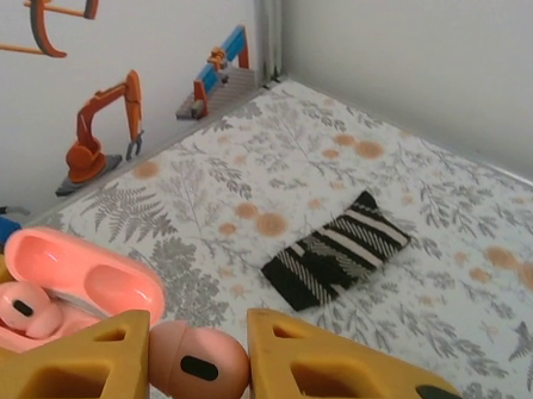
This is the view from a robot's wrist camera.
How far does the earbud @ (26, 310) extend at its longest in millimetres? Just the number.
21

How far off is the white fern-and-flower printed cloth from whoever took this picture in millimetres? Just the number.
483

